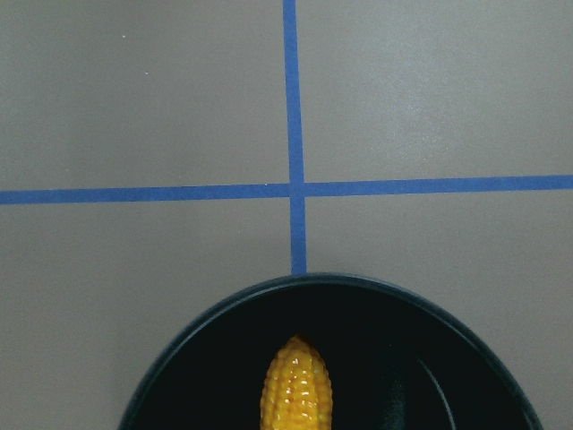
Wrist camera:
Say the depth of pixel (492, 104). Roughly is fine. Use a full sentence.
The distance from the camera to pixel (492, 104) is 29 cm.
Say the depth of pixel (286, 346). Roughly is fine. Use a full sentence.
The distance from the camera to pixel (286, 346) is 23 cm.
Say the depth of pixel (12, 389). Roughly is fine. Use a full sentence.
The distance from the camera to pixel (12, 389) is 25 cm.
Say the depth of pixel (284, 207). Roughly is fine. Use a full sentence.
The distance from the camera to pixel (284, 207) is 28 cm.
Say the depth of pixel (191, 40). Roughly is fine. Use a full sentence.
The distance from the camera to pixel (191, 40) is 32 cm.
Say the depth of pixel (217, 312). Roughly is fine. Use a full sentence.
The distance from the camera to pixel (217, 312) is 20 cm.
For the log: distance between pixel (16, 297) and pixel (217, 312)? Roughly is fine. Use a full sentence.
The distance separating pixel (16, 297) and pixel (217, 312) is roughly 16 cm.
